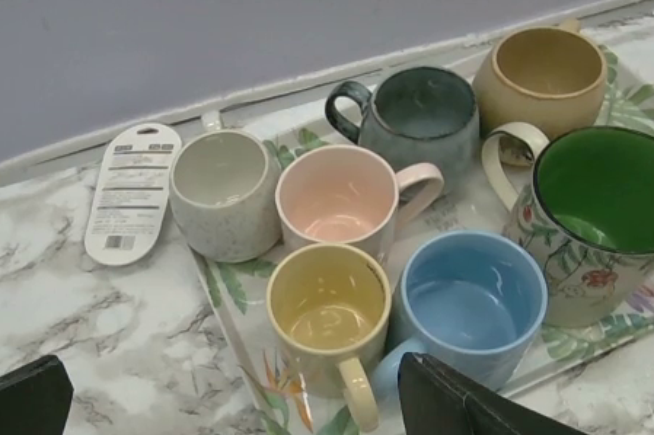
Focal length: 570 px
Determine the axial distance between the fingertips and the leaf-patterned tray @ <315, 434>.
a: 7.5 cm b: 11.2 cm
Answer: b
Does aligning the hand with the leaf-patterned tray @ <315, 434> involve moving right?
a: No b: Yes
Answer: b
